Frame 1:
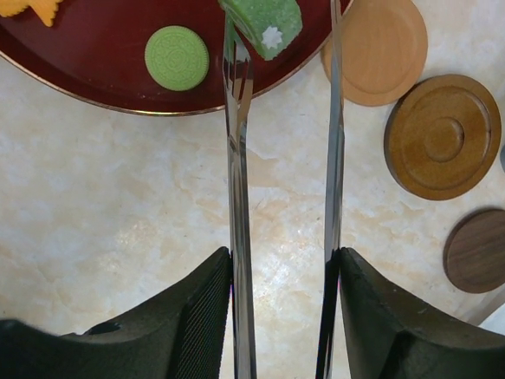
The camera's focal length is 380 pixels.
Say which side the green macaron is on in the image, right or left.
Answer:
Left
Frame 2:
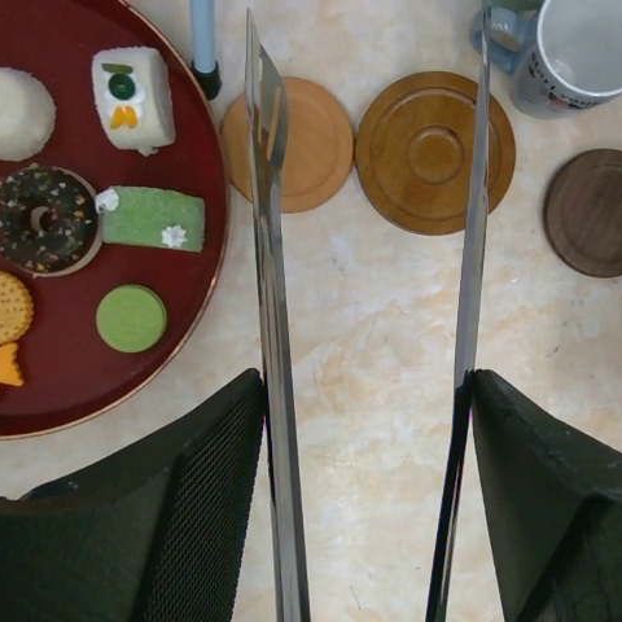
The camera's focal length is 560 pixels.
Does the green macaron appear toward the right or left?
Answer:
Left
